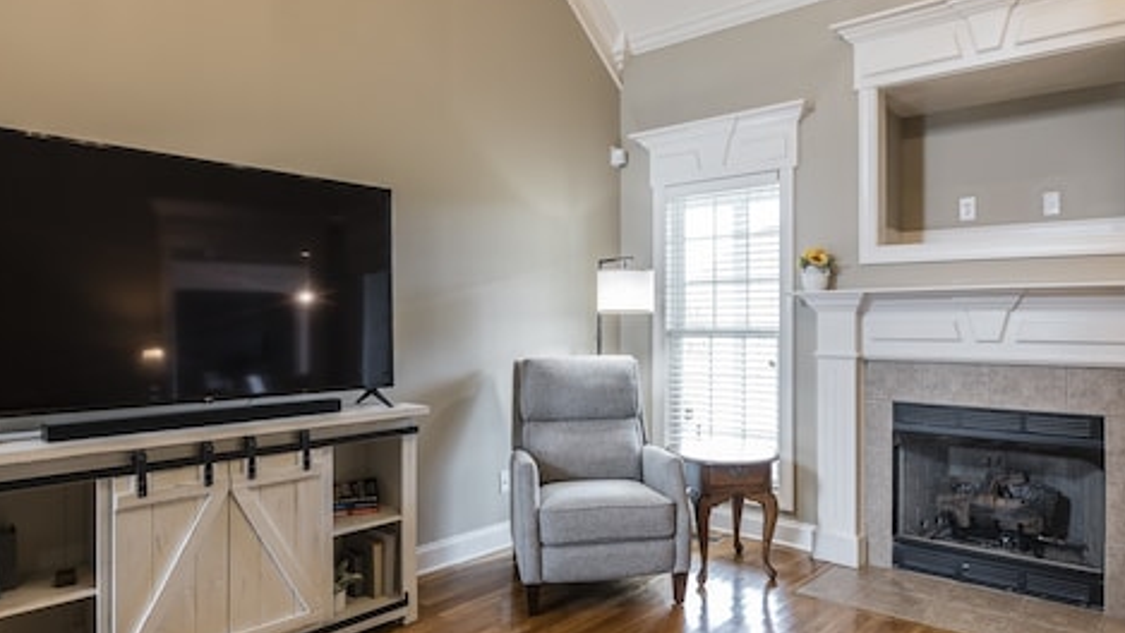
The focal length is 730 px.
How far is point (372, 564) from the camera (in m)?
3.039
